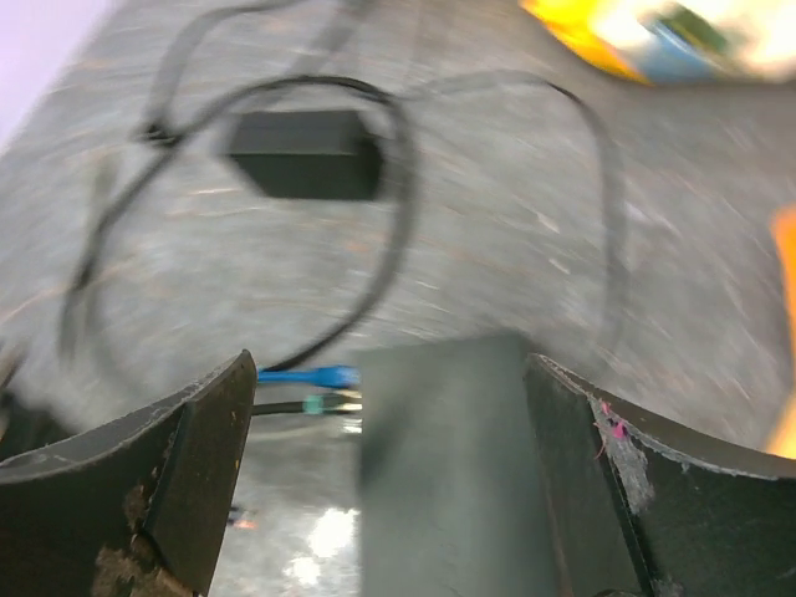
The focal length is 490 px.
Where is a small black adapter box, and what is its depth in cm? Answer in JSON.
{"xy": [321, 154], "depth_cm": 30.4}
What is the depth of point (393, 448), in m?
0.265
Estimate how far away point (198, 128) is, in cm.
44.2
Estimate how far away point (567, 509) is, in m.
0.113
